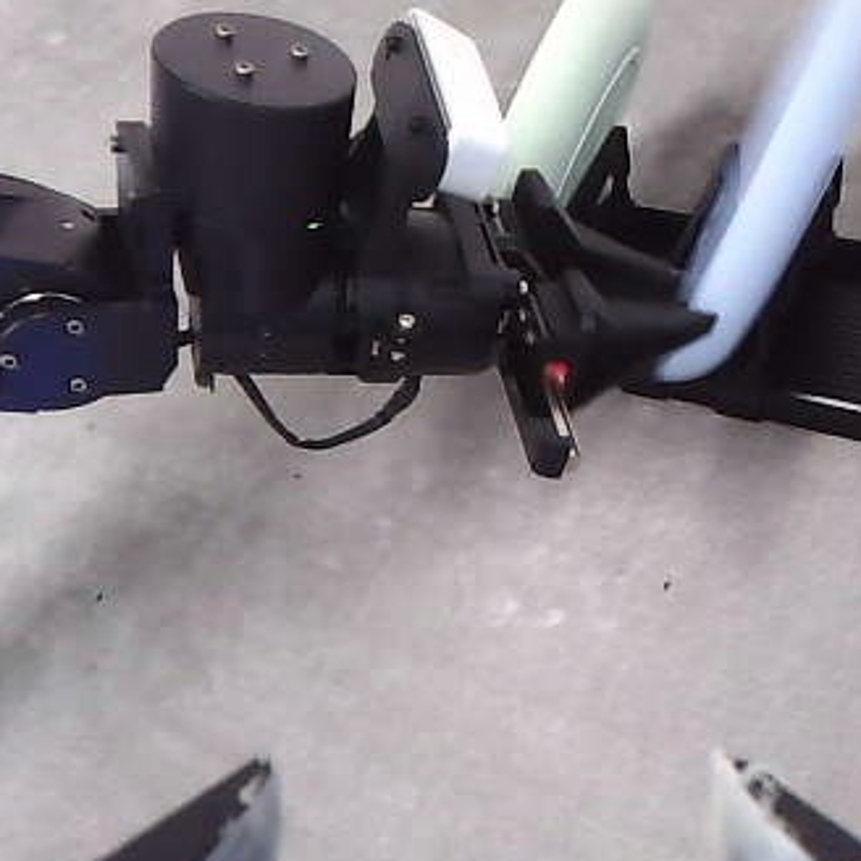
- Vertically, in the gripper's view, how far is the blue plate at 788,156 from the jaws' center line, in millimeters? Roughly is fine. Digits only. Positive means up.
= +53
